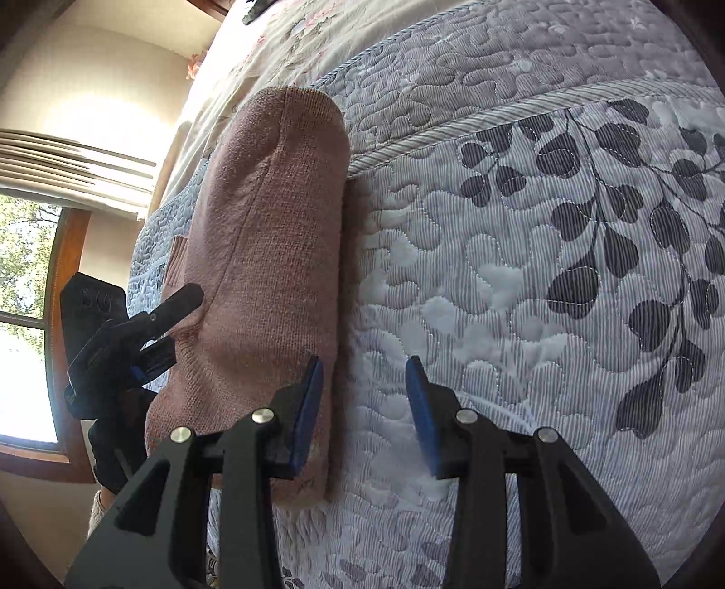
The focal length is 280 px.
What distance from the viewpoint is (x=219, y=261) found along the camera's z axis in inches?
6.44

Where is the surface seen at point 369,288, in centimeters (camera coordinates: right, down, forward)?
(0.4, -0.6, 18.0)

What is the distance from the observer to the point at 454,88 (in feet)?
0.491

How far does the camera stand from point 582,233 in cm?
9.6

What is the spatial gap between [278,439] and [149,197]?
1495 mm

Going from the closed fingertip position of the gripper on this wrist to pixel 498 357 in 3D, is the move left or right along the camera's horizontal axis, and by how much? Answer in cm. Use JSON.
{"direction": "right", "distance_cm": 6.2}

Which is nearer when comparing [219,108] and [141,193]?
[219,108]

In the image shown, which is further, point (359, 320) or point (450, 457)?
point (359, 320)

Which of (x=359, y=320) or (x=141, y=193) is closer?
(x=359, y=320)

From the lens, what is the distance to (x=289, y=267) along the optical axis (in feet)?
0.520

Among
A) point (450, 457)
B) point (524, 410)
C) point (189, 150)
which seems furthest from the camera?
point (189, 150)

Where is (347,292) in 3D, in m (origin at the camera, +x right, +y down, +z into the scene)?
(-0.011, -0.003, 0.192)

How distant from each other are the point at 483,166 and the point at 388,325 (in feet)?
0.366

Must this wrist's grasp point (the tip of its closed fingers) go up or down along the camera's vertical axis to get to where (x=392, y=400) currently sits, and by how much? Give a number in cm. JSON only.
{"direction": "down", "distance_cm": 2.3}

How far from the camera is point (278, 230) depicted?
159mm

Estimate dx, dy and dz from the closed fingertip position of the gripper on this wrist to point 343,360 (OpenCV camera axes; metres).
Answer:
(-0.015, 0.006, 0.055)

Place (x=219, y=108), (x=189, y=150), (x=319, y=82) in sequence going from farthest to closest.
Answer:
(x=189, y=150) > (x=219, y=108) > (x=319, y=82)

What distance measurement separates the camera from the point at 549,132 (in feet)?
0.352

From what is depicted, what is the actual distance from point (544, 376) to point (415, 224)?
113mm

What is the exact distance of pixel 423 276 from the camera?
0.157m

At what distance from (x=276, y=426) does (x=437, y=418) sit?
0.050m

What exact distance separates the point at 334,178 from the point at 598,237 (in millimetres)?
160

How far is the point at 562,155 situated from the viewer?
10.4 cm

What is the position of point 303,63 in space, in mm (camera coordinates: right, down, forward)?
(-87, -339, 288)

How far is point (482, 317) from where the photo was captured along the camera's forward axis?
129 millimetres

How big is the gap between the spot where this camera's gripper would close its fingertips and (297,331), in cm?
5.1

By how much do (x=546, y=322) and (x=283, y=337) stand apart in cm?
13.7
